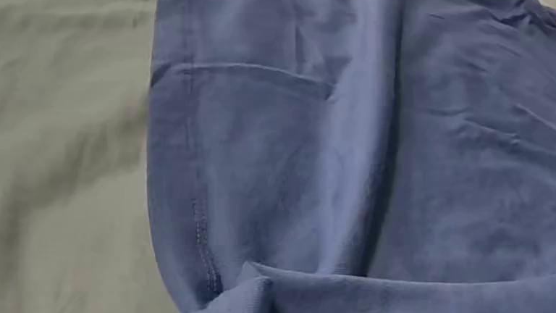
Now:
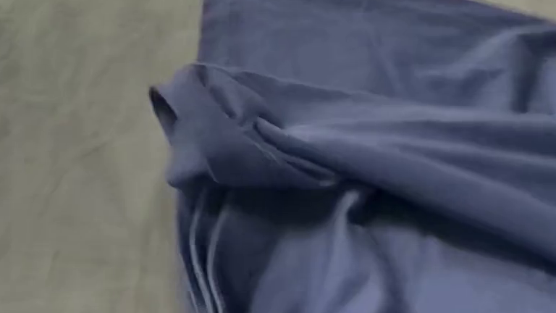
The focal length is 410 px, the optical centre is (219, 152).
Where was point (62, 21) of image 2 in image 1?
out of view
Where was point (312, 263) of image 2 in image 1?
[226, 5]
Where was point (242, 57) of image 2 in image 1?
out of view
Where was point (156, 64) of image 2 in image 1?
out of view
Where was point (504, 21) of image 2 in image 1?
out of view
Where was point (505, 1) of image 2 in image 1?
out of view
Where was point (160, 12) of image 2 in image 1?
out of view
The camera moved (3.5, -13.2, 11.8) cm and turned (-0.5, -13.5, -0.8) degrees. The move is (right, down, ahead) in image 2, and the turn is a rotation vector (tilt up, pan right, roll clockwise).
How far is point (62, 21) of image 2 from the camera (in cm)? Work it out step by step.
Same point in image 1: out of view, so can't triangulate
Depth: about 21.5 cm
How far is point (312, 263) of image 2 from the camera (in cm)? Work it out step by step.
Same point in image 1: (226, 5)
Lens distortion: too large to triangulate
Depth: about 12.6 cm
